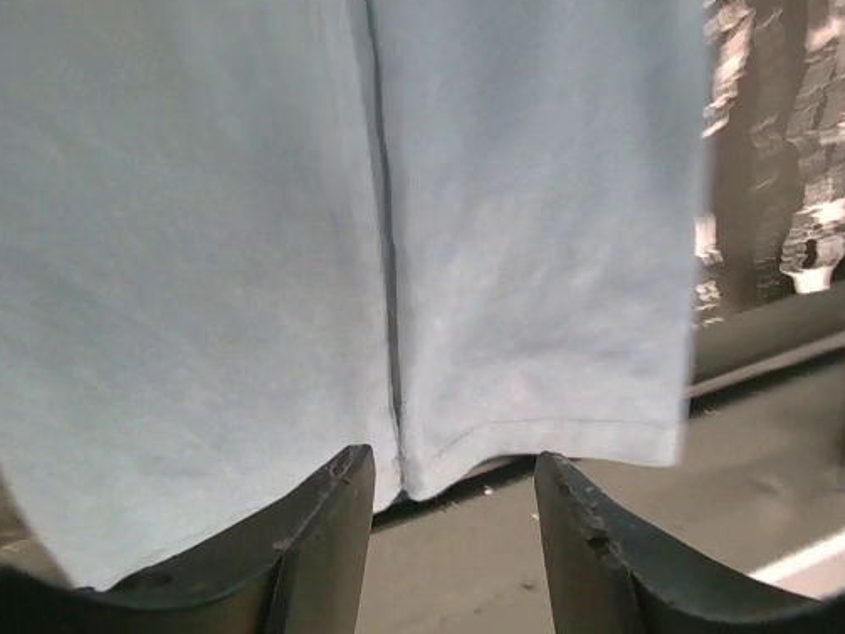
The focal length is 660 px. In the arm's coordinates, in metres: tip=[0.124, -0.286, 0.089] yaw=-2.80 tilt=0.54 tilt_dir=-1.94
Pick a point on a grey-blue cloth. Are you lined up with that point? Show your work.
Grey-blue cloth: pixel (256, 222)
Spot straight below the gripper: (367, 338)
Error right in the picture ≈ -0.031 m
Error up in the picture ≈ 0.041 m
Picture right, in the arm's axes = (cos(yaw), sin(yaw)) = (cos(-2.80), sin(-2.80)) = (-0.942, -0.335)
Picture up, in the arm's axes = (-sin(yaw), cos(yaw)) = (0.335, -0.942)
Move = error right · picture right + error up · picture up = -0.031 · (-0.942, -0.335) + 0.041 · (0.335, -0.942) = (0.043, -0.028) m
Target = tip + move = (0.124, -0.286) + (0.043, -0.028) = (0.167, -0.314) m
Length of the move = √(0.043² + (-0.028)²) = 0.051 m
Lined up (within 0.02 m)? 0.051 ≥ 0.02, so no
